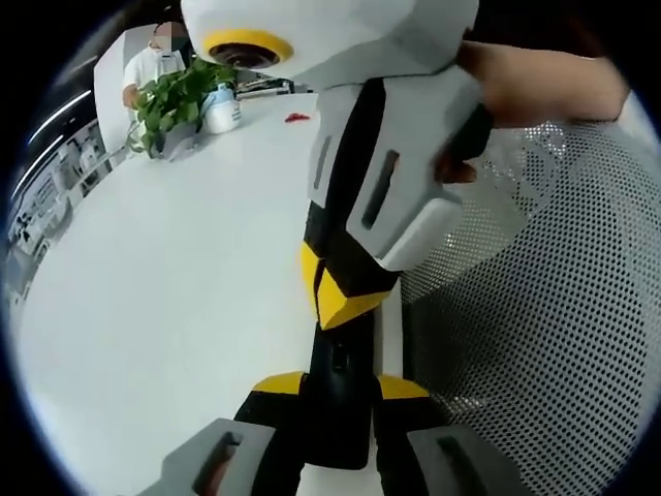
For this image, determine the depth of the surface at (350, 113). (in millimeters) Roughly is fine. Digits only.
Answer: 76
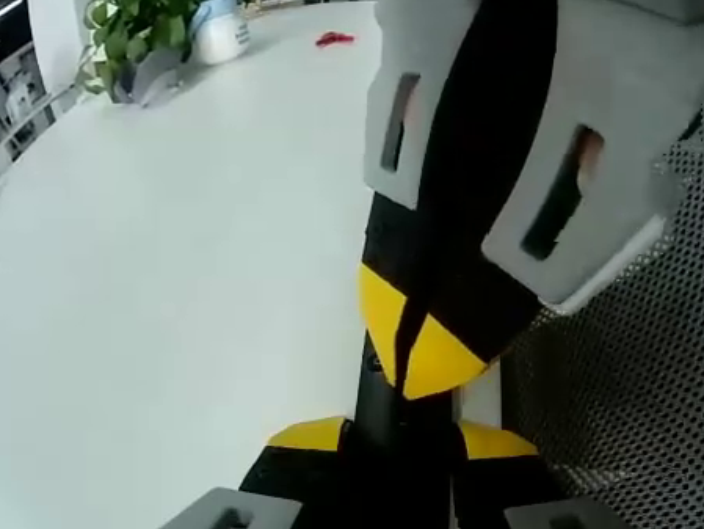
For this image, determine the depth of the surface at (221, 233). (in millimeters) Roughly is fine. Digits only.
Answer: 226
